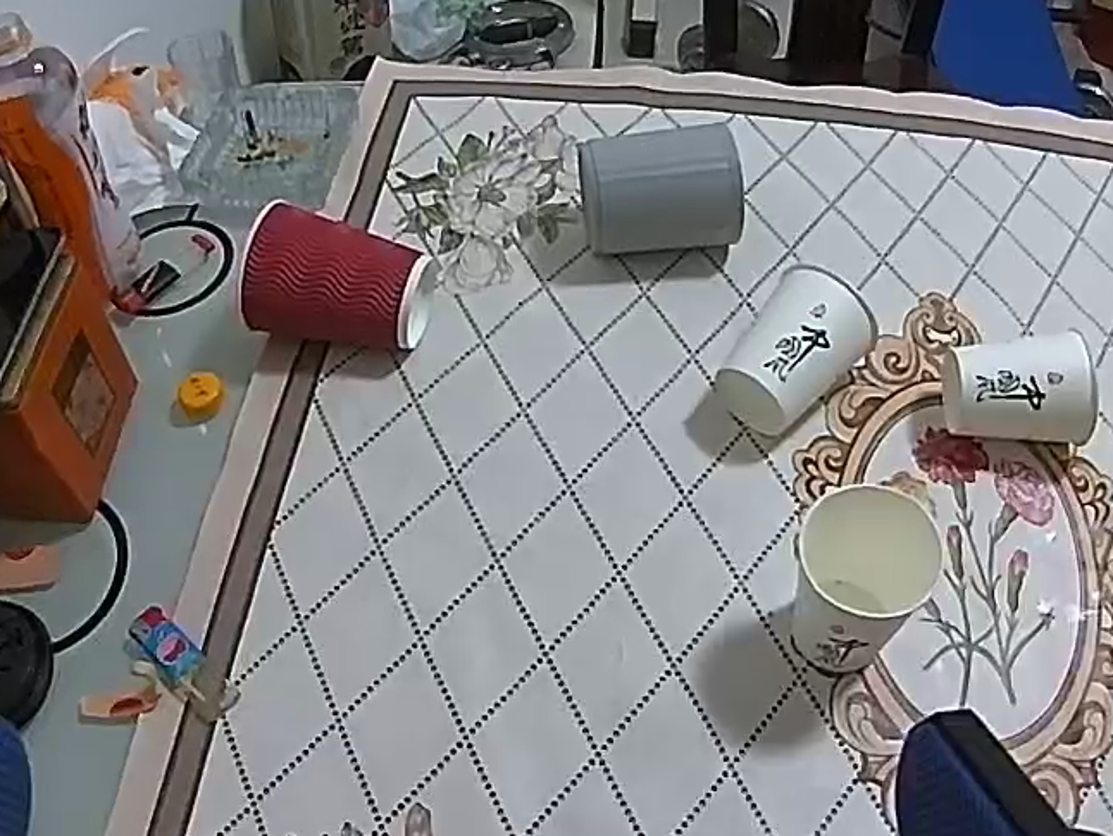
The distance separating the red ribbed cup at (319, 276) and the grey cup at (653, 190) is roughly 224 millimetres.
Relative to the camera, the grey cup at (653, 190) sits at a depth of 677 millimetres.
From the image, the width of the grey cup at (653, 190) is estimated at 108 millimetres.
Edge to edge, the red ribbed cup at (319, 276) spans 74 millimetres.
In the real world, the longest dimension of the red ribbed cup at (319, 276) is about 121 millimetres.
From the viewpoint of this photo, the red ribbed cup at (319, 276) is 655 millimetres away.
